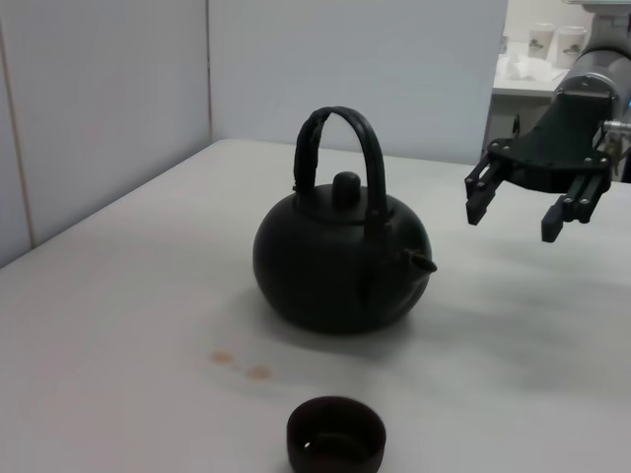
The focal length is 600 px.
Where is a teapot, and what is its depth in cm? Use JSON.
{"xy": [345, 266], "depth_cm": 38.2}
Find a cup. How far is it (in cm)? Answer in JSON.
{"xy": [542, 33], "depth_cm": 200.2}
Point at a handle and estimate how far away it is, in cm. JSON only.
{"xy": [306, 165], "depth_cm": 44.4}
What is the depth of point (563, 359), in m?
0.418
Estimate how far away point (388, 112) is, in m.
0.841
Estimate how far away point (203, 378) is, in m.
0.387
